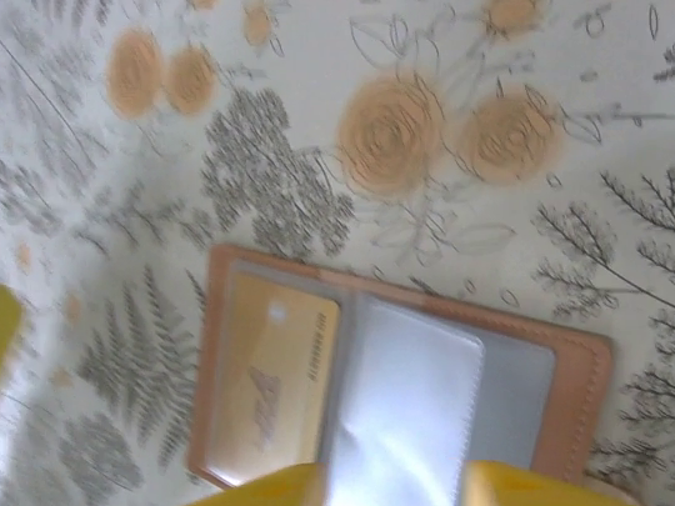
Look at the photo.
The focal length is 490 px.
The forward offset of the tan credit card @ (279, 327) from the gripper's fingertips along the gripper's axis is 104mm.
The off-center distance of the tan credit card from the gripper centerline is 45mm to the left.
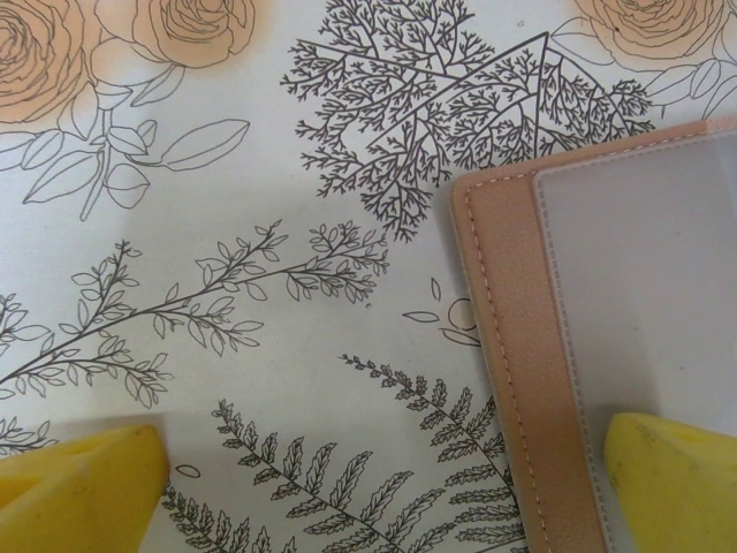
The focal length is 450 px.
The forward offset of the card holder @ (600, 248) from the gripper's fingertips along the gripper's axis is 25mm.
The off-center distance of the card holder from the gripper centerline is 50mm to the right.
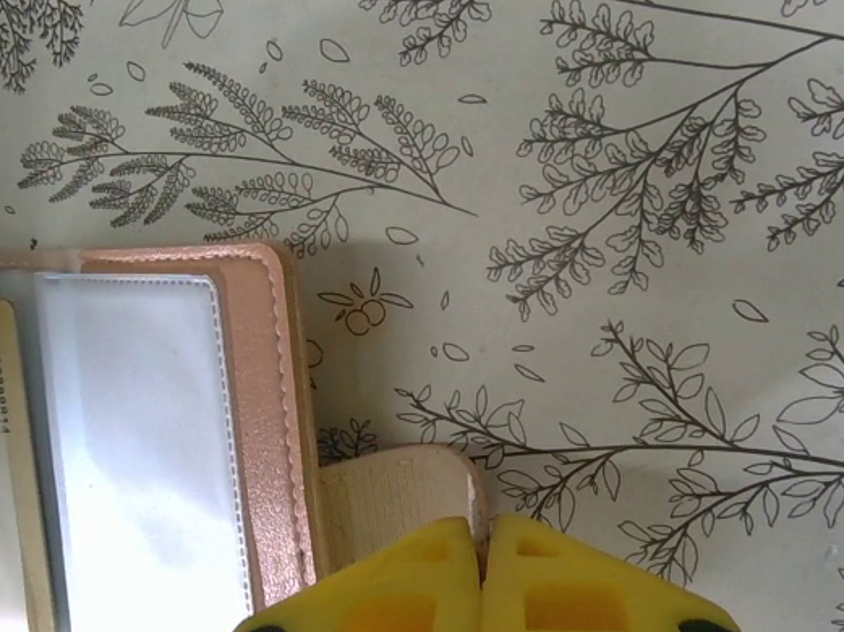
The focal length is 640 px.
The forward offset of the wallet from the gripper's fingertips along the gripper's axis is 24mm.
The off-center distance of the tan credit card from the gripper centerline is 104mm to the left.
